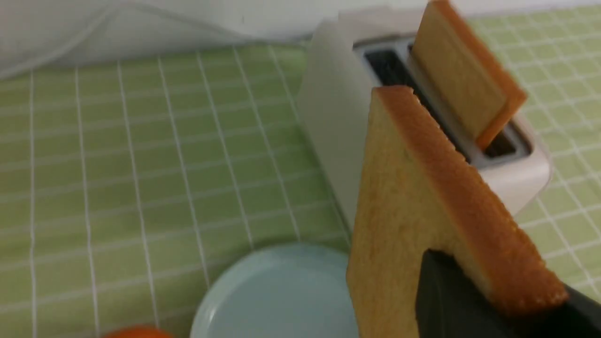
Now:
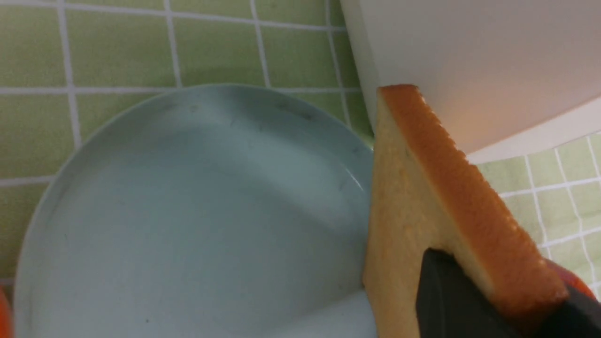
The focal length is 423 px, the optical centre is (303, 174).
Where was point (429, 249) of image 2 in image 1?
on the gripper
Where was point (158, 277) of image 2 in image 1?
out of view
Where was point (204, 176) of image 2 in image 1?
[263, 306]
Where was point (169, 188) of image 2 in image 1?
[246, 316]
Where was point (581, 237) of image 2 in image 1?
hidden
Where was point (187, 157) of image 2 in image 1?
[253, 298]
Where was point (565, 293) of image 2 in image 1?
on the gripper
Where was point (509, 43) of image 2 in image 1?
hidden
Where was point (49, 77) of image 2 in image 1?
[186, 272]
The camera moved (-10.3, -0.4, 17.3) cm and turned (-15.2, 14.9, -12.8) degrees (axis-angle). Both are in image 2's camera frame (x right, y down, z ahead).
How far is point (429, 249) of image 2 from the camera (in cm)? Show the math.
Same point in image 1: it moves with the camera, so can't triangulate
Depth by eye ~ 11.5 cm
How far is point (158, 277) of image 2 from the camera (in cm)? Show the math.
Same point in image 1: out of view, so can't triangulate
Depth by eye ~ 18.3 cm
